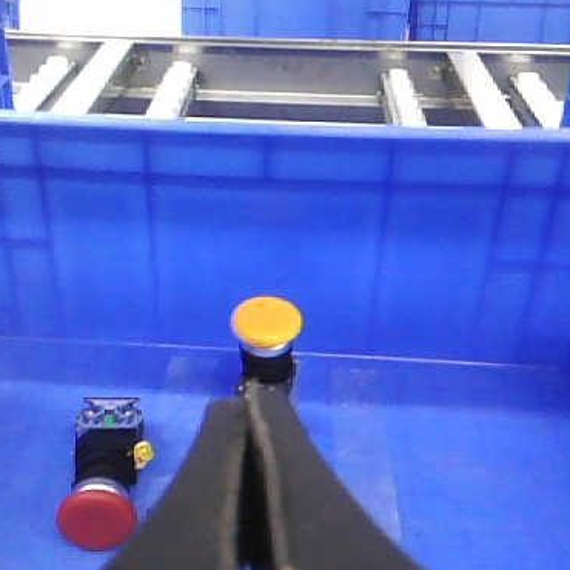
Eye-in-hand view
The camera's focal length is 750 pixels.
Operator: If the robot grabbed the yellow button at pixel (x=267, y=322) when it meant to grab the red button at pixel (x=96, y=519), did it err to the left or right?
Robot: right
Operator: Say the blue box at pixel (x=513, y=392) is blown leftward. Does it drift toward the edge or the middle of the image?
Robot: the middle
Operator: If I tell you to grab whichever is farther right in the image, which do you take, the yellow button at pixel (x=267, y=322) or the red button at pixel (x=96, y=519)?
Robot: the yellow button
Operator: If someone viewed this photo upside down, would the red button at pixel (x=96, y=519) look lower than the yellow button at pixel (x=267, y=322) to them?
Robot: no
